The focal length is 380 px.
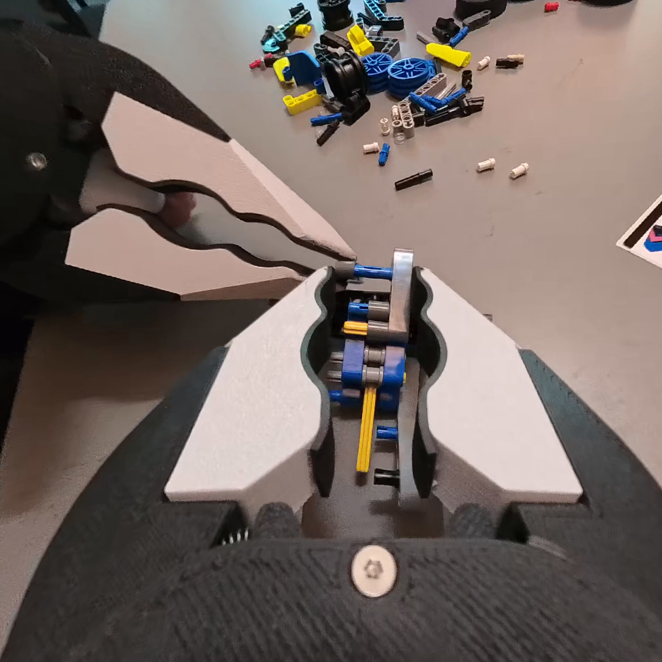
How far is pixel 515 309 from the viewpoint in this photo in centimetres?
17.3

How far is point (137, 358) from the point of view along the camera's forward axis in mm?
219

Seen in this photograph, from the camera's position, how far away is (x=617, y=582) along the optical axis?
0.165 ft

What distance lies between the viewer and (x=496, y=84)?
251 millimetres

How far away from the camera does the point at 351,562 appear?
2.09 inches

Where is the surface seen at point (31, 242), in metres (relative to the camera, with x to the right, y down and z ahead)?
(-0.105, -0.033, 0.149)

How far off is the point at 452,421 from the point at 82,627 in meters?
0.061

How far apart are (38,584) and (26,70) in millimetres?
154

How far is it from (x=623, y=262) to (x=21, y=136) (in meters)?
0.249

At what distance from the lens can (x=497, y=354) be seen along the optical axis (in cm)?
8.8

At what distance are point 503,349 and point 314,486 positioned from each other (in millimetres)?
53

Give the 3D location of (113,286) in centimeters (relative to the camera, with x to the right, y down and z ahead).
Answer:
(-7.9, -1.8, 15.2)

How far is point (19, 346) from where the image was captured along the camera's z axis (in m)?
0.252

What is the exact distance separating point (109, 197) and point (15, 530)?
5.94 inches

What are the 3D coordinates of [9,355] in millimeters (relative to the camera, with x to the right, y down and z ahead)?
(-183, 12, 248)

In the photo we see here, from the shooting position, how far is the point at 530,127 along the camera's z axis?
0.731ft

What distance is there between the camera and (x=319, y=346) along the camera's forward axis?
4.14 inches
